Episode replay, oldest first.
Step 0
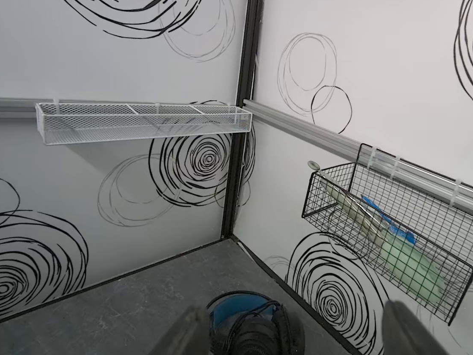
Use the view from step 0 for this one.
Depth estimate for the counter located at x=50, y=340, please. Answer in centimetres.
Somewhere near 64.6 cm.

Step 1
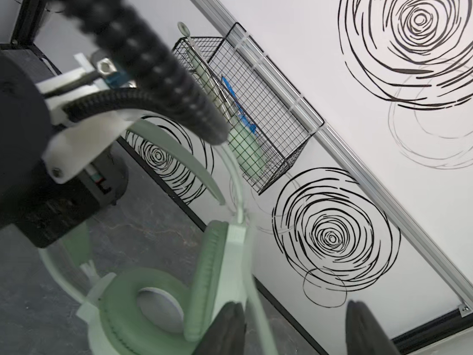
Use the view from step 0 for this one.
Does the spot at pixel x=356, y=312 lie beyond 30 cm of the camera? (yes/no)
Yes.

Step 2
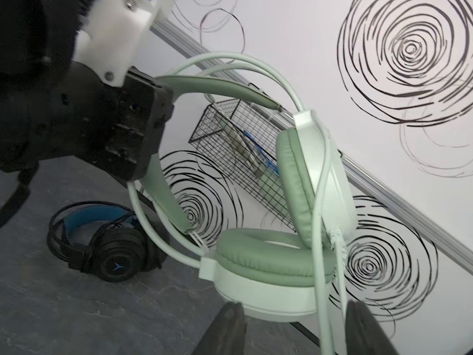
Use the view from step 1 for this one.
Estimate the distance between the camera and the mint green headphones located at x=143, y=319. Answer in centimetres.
Its depth is about 28.2 cm.

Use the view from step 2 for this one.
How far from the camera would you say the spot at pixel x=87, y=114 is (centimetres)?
About 19.8 cm from the camera.

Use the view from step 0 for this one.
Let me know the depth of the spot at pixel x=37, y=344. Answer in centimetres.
It's about 63.9 cm away.

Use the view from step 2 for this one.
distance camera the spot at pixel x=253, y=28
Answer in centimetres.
Looks like 63.7 cm.

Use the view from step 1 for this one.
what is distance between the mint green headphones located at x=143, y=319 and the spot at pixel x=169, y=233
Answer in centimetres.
They're about 46.4 cm apart.

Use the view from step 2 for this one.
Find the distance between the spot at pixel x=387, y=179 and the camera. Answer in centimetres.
It's 59.7 cm away.

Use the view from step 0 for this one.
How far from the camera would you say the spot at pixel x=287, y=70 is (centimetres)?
Somewhere near 73.9 cm.

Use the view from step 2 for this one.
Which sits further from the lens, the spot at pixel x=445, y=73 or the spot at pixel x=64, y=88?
That would be the spot at pixel x=445, y=73.

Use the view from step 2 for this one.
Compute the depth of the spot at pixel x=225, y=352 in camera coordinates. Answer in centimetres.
7.6 cm, roughly.

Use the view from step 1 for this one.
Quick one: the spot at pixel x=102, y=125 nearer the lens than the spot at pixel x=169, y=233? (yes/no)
Yes.

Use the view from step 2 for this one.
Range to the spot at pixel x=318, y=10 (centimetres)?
Roughly 55.8 cm.

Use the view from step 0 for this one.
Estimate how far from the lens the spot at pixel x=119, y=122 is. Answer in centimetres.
Depth: 66.0 cm.

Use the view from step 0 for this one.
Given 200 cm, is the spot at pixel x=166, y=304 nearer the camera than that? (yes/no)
Yes.

